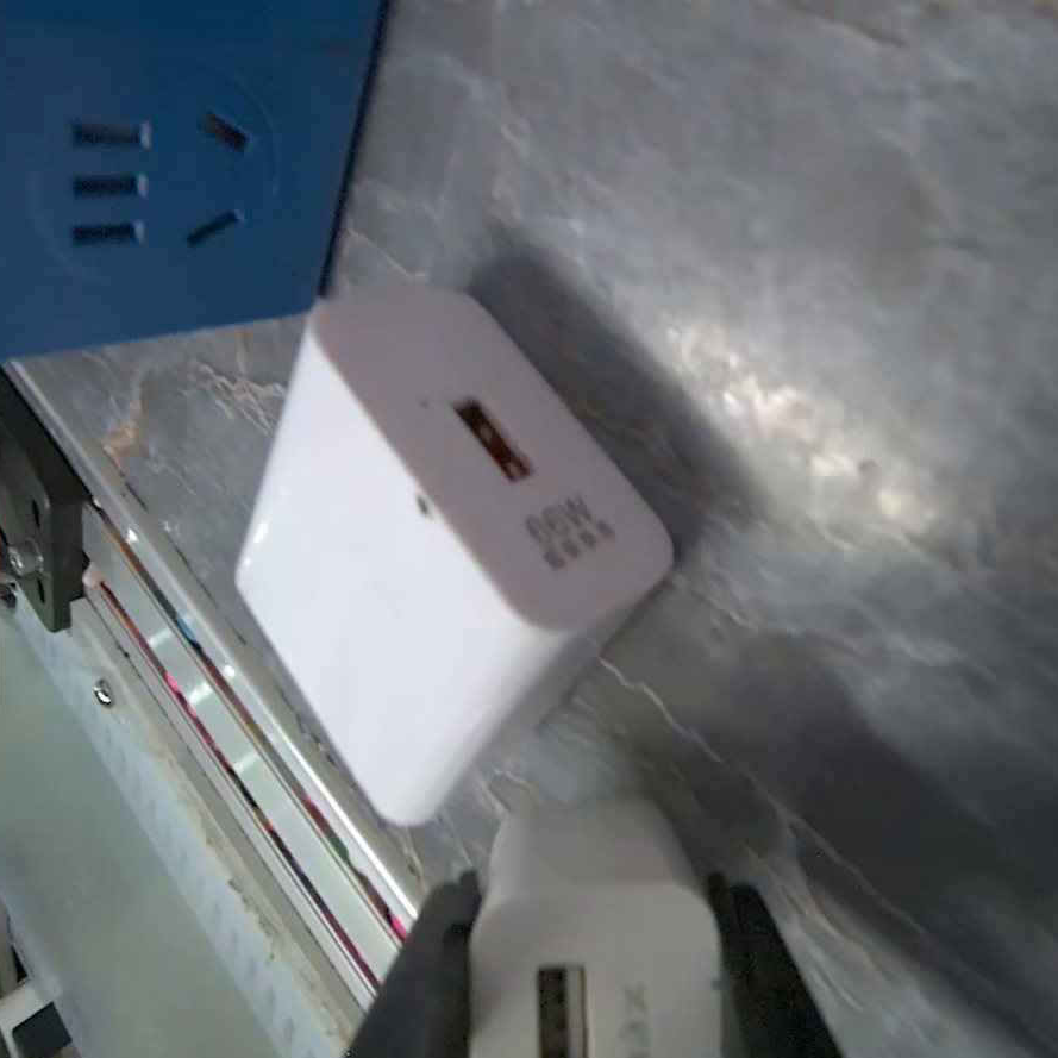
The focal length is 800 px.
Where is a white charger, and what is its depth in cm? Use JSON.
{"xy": [454, 546], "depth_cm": 8.5}
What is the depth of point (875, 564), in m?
0.08
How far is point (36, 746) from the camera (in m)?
0.36
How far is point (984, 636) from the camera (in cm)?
7.9
